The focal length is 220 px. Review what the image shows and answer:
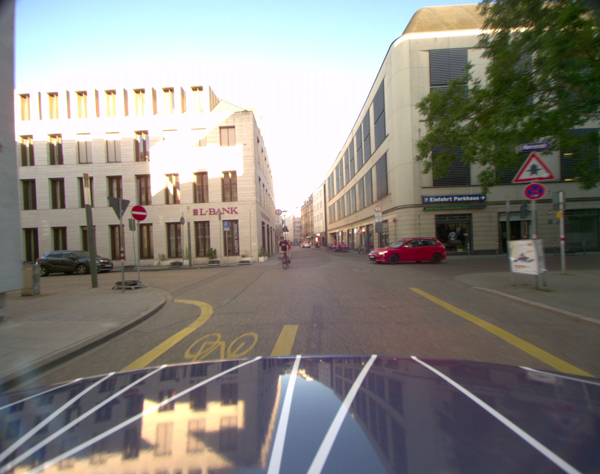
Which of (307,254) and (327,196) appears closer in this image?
(307,254)

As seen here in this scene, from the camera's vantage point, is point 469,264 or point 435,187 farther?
point 435,187

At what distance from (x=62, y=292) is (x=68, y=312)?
4.97 metres

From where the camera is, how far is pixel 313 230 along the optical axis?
7274 cm

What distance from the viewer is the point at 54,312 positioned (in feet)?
18.5

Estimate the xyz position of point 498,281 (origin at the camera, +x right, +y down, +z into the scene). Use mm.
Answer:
(5932, 1327, 6679)

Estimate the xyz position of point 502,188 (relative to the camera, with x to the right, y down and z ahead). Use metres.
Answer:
(16.14, -3.85, 18.04)

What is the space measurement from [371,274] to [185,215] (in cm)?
1579

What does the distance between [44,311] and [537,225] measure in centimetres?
2849

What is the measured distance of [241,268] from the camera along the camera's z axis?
15097 millimetres

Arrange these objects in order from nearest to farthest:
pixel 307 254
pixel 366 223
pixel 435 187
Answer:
pixel 435 187 < pixel 307 254 < pixel 366 223

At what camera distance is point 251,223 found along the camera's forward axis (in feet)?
60.1

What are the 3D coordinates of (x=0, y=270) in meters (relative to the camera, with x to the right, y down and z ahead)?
(-5.79, 0.66, 4.27)

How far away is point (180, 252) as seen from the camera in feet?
67.3

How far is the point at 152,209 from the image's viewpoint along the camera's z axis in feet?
60.3

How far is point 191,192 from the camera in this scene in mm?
18445

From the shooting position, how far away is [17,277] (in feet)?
14.8

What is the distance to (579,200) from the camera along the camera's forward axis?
17944 mm

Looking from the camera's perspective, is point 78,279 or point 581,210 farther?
point 581,210

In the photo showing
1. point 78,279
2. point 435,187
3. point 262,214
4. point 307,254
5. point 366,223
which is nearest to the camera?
point 78,279

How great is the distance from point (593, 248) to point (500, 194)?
7758mm

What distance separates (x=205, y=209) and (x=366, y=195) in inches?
745

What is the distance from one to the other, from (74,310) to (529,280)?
497 inches
